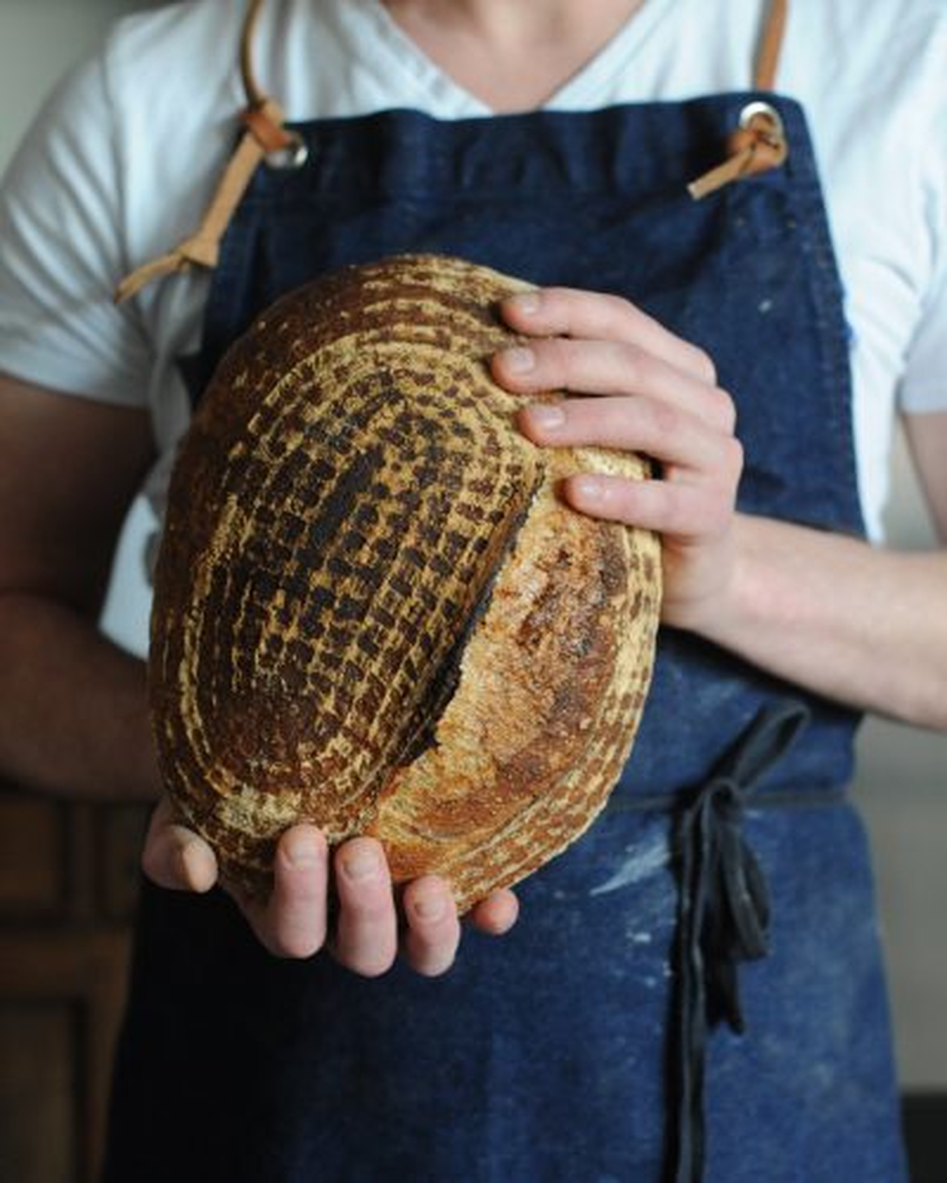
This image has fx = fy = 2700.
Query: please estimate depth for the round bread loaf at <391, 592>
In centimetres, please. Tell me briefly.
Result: 103.1 centimetres.
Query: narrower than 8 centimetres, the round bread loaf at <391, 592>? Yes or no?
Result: No.
